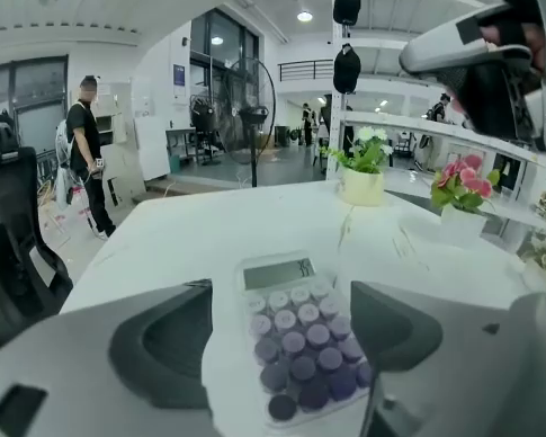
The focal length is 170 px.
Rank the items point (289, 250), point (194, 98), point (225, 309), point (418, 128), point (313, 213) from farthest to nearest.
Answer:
point (194, 98) → point (418, 128) → point (313, 213) → point (289, 250) → point (225, 309)

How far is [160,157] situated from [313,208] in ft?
10.144

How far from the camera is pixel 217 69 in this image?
358.5 cm

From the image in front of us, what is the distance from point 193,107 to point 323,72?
5.378 meters

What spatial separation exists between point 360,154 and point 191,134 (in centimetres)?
395.8

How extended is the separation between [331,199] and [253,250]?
0.878 ft

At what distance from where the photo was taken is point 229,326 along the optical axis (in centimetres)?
16.0

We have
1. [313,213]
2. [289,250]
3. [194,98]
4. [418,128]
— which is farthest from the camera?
[194,98]

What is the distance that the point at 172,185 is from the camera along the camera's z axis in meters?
2.442

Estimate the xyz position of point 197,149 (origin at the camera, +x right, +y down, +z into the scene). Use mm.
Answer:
(-1639, -1463, 3324)

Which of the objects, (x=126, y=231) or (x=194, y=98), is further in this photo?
(x=194, y=98)

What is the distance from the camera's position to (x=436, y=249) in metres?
0.225

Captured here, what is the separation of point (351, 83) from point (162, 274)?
3.477ft

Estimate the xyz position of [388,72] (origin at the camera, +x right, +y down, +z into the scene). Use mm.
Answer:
(891, -1126, 868)

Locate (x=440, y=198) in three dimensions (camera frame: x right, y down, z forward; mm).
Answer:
(288, -29, 214)

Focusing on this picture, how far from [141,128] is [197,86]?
2.088 metres

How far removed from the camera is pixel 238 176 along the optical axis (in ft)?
8.153

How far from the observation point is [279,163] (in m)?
3.352

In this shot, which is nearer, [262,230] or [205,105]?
[262,230]

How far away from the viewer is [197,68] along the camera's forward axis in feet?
10.098

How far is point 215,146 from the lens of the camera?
4.083m

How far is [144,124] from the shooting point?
2.095 meters
